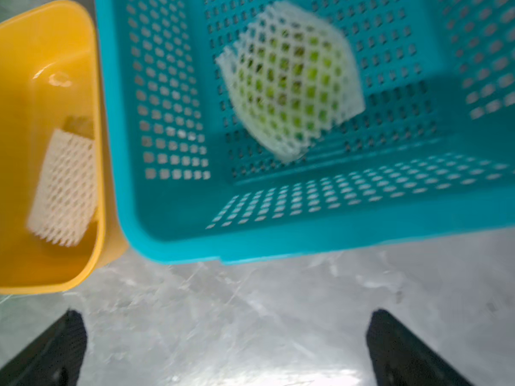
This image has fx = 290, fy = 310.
remaining fingertip advance to the blue basket at 468,3: 16 centimeters.
measured fingertip distance to the smooth yellow plastic tub at 32,77: 37 centimeters.
tool-frame up/down offset to the blue basket at 468,3: 9 centimeters up.
lateral correction for the blue basket at 468,3: Right.
